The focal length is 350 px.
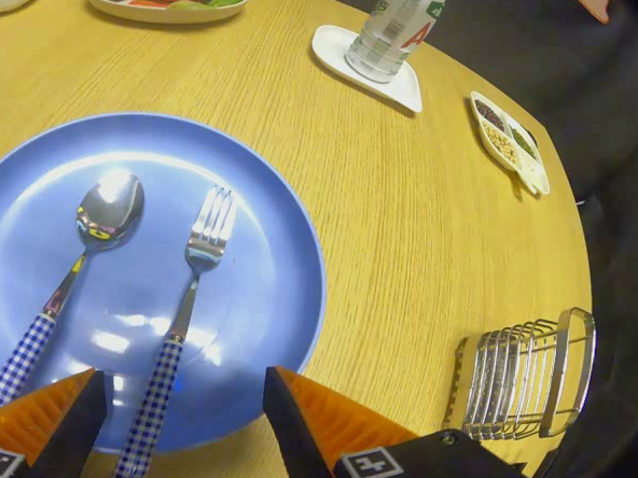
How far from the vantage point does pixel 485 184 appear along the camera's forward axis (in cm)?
37.8

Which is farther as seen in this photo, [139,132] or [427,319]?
[427,319]

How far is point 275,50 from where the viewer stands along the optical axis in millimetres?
325

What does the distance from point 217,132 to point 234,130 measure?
2.29 inches

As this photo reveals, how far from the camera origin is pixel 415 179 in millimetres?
310

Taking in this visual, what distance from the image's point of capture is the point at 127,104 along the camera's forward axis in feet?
0.69

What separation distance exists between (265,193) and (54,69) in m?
0.23

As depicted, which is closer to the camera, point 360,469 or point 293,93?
point 360,469

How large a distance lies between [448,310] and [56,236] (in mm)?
276

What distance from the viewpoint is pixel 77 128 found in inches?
5.79

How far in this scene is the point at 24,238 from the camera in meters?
0.13

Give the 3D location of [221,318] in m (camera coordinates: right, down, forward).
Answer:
(-0.048, 0.047, 0.168)

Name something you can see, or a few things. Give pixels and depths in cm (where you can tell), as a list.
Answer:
- spoon [111,212]: 15.4 cm
- wire cutlery holder [521,375]
- small divided dish [510,141]
- fork [186,313]: 15.8 cm
- bottle [398,18]: 27.9 cm
- blue plate [251,292]: 18.1 cm

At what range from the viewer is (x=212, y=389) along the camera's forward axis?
150 millimetres

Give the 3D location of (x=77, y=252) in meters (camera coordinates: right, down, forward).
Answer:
(-0.120, 0.009, 0.144)

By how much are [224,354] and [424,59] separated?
0.58m

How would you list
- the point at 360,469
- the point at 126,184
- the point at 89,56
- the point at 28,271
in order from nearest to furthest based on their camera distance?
1. the point at 360,469
2. the point at 28,271
3. the point at 126,184
4. the point at 89,56

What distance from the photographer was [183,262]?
171 mm
